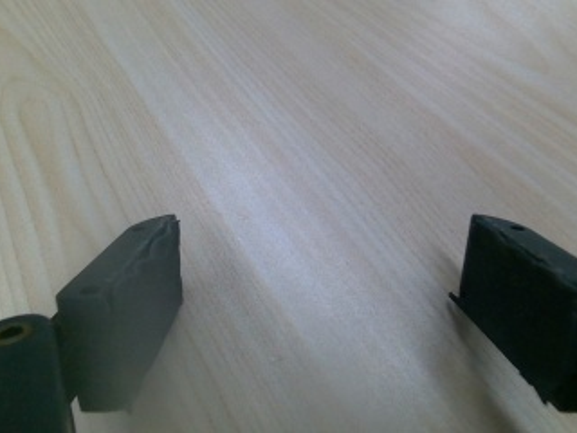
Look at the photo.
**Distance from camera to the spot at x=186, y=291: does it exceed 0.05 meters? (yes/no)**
yes

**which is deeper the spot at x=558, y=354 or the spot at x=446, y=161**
the spot at x=446, y=161

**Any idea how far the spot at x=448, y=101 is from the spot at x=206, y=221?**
0.094 meters

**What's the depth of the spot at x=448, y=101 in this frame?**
0.139 meters

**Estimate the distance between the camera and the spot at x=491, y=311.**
0.076 meters

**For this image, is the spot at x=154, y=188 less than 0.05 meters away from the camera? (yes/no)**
no

